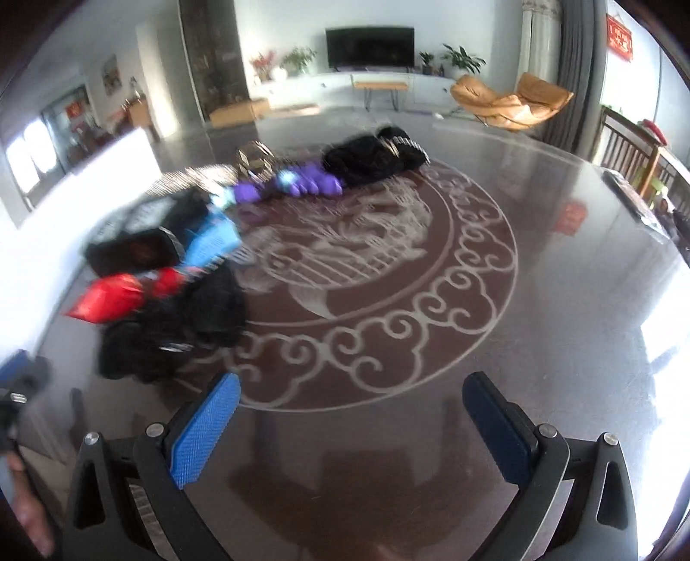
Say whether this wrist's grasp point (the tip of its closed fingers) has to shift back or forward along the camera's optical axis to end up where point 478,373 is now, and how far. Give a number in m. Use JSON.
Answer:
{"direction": "back", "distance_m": 0.034}

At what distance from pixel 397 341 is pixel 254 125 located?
1.715 ft

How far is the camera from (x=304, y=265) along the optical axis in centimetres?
17.5

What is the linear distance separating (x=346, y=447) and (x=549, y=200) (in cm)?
31.0

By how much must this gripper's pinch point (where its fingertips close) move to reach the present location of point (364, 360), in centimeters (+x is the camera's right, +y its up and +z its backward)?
(0.6, 0.4, -0.3)

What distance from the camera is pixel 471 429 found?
10.6 centimetres

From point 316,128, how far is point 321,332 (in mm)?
365

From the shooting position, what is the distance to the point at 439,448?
4.02 inches

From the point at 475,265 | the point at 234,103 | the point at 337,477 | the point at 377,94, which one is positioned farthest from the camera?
the point at 234,103

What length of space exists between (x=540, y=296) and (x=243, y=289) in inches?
7.92

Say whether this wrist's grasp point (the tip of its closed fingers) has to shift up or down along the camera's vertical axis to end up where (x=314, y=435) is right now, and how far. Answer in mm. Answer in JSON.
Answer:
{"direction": "down", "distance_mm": 27}

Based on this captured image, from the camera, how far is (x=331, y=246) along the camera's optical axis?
0.605 ft

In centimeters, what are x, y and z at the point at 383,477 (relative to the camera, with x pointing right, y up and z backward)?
(1.5, -7.9, -9.6)

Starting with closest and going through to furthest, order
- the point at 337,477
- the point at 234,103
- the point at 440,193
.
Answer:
the point at 337,477 < the point at 440,193 < the point at 234,103

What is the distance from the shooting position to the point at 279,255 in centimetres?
18.3

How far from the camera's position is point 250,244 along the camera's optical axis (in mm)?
193

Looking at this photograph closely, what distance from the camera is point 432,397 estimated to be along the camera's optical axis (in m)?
0.118

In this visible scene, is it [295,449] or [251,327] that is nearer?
[295,449]

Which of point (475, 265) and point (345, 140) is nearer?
point (475, 265)

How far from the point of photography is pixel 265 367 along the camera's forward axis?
132 millimetres

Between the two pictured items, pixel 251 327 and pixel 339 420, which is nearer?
pixel 339 420

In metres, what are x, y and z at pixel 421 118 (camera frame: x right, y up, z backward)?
(0.128, 0.320, -0.387)

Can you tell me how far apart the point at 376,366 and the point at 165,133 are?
4.694 m

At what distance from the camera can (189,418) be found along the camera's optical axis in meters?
0.068

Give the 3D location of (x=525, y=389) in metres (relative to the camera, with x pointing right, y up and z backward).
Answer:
(0.094, -0.049, -0.114)

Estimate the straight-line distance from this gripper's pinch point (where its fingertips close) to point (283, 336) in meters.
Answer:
0.043

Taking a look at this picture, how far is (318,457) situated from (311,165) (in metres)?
0.229
